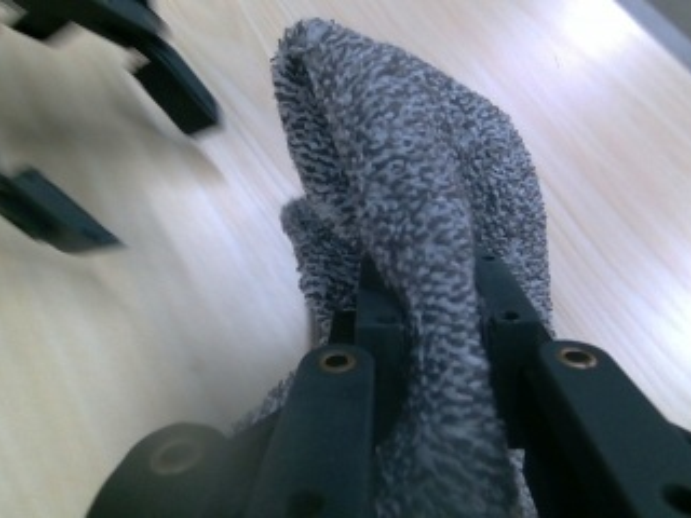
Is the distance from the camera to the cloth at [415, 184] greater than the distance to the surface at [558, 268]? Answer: no
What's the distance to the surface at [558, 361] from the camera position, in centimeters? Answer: 6.8cm
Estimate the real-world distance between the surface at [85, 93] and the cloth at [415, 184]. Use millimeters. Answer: 222mm
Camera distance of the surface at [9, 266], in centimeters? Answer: 19.7cm
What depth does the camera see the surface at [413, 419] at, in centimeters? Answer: 7.8cm
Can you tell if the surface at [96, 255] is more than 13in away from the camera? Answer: no
